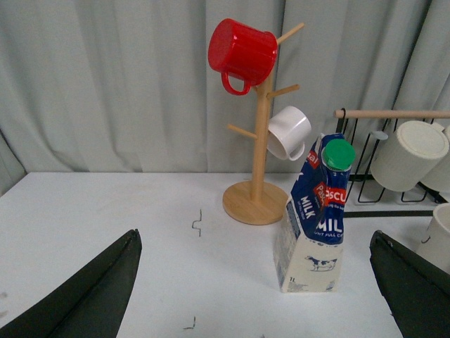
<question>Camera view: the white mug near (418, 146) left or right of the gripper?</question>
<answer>Right</answer>
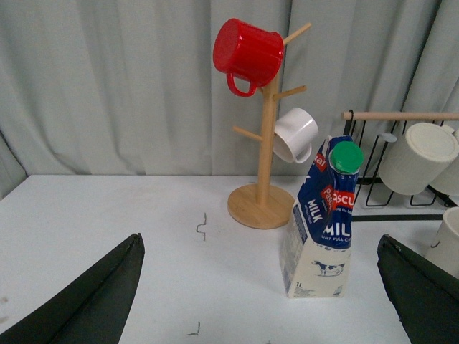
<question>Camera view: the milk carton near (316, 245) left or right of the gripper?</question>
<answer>Right</answer>
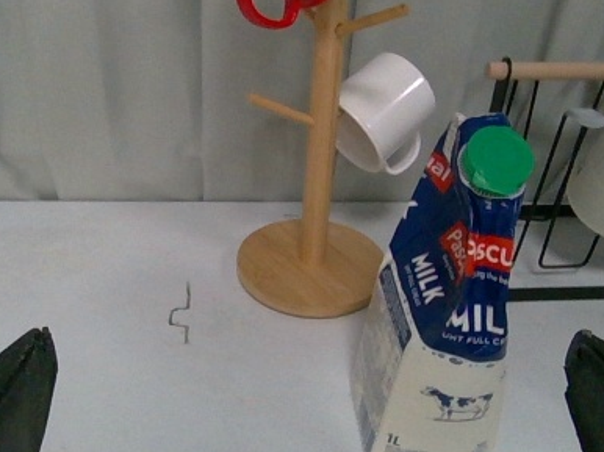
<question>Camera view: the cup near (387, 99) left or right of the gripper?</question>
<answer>Right</answer>
